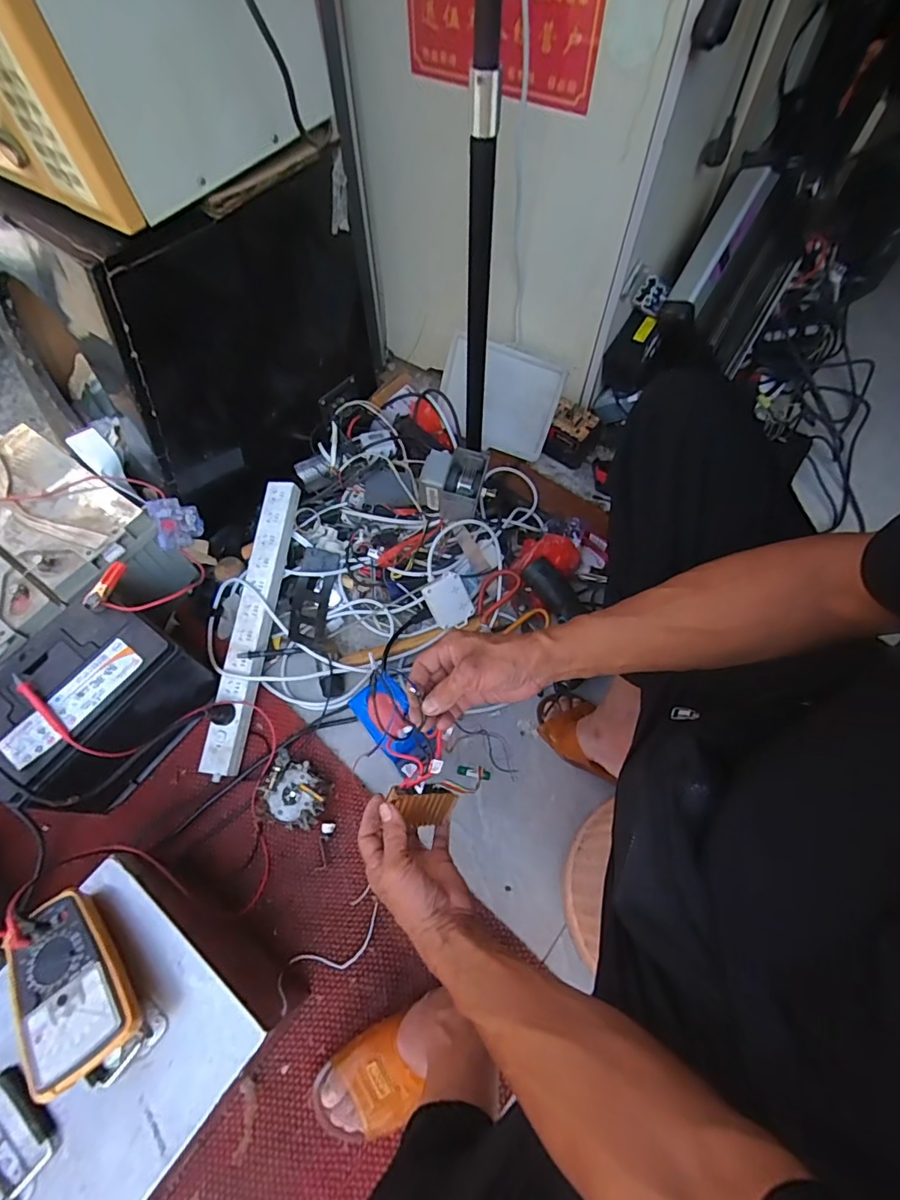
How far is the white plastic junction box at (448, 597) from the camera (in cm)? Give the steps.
Opposite edges: (440, 576), (465, 625)
Physical size ≈ 9.4 cm
Size in pixels = √((465 - 440)² + (625 - 576)²) = 55 px
Focal length ≈ 520 px
Depth = focal length × physical size / size in pixels = 520 × 9.4 / 55 = 88.9 cm
